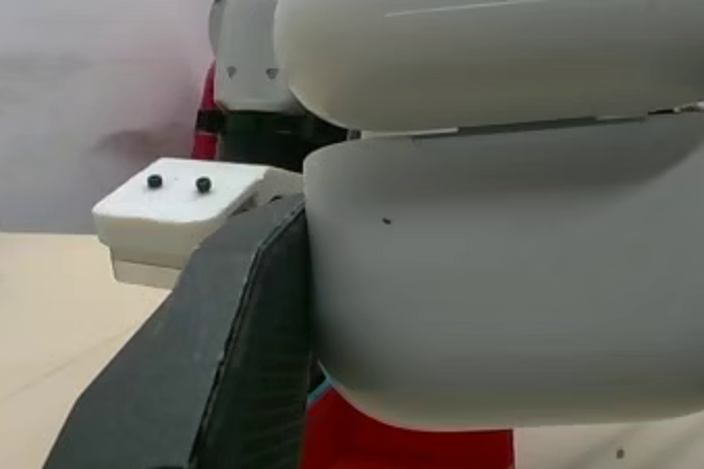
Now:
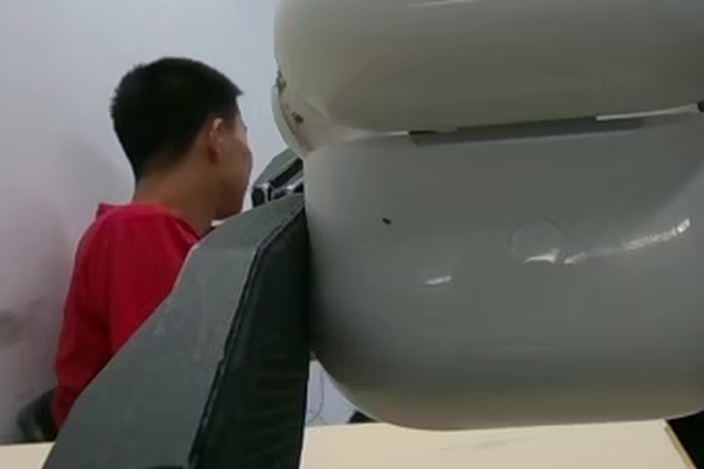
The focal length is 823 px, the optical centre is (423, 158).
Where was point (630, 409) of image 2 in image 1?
on the gripper
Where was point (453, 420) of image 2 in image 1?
on the gripper
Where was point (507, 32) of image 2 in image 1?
moved
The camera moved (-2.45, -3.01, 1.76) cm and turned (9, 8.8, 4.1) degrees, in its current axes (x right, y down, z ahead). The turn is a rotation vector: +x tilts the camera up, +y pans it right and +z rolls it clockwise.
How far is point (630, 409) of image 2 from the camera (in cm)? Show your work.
Match in image 1: it moves with the camera, so can't triangulate
Depth by eye ≈ 8.5 cm
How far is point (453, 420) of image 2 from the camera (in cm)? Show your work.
Match in image 1: it moves with the camera, so can't triangulate
Depth by eye ≈ 8.7 cm
